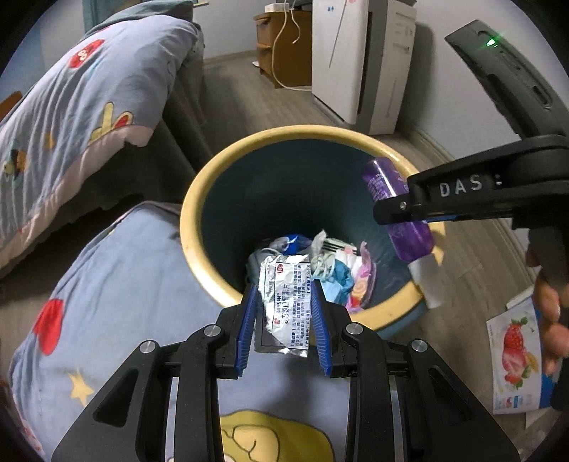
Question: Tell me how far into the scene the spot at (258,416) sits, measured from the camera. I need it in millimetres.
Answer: 117 mm.

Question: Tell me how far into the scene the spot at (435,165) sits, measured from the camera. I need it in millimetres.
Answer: 645 mm.

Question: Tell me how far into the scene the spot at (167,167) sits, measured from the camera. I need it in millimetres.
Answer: 351 mm.

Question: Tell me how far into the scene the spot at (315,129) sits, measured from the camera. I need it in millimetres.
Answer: 265 mm.

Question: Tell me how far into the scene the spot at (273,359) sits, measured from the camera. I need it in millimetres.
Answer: 144 mm.

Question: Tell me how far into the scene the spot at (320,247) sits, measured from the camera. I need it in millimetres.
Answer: 352 mm.

